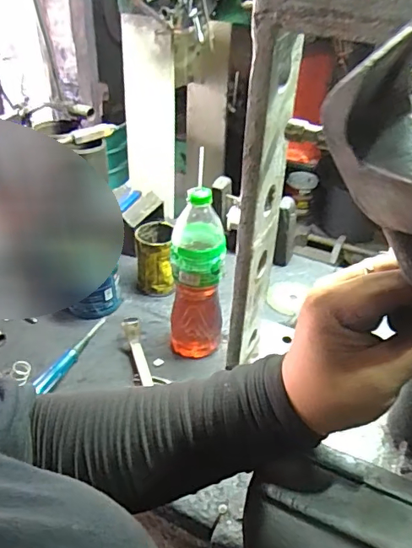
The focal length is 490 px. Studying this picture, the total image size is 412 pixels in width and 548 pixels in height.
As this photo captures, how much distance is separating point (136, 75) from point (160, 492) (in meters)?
1.086

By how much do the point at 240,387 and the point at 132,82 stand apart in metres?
1.103

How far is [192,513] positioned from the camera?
1.853 ft

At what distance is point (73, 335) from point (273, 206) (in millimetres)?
579

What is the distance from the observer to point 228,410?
11.66 inches

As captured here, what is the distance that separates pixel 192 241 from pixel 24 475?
0.514 meters

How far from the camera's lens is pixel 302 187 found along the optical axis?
2852 mm

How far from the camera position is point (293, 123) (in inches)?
10.50

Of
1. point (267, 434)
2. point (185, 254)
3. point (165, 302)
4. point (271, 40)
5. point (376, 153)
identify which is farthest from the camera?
point (165, 302)

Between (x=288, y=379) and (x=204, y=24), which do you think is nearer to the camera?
(x=288, y=379)

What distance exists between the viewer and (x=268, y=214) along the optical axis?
0.313m

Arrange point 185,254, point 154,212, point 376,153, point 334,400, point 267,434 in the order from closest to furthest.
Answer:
point 376,153 → point 334,400 → point 267,434 → point 185,254 → point 154,212

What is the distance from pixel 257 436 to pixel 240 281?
3.82 inches

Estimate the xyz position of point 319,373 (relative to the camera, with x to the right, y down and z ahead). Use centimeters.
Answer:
(5.9, 5.2, 25.6)

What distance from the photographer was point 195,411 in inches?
12.05

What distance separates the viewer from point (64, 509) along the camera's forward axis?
21.7 cm

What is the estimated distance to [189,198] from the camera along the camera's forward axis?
64.1 cm

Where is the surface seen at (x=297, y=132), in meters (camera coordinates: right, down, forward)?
(0.050, -0.078, 0.268)

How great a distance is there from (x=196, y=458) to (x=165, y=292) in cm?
57.8

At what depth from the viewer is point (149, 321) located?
2.737 feet

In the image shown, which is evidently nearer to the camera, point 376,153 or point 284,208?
point 376,153

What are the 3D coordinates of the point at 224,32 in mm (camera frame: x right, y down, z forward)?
(45, -576, 1161)

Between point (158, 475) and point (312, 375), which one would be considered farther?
point (158, 475)
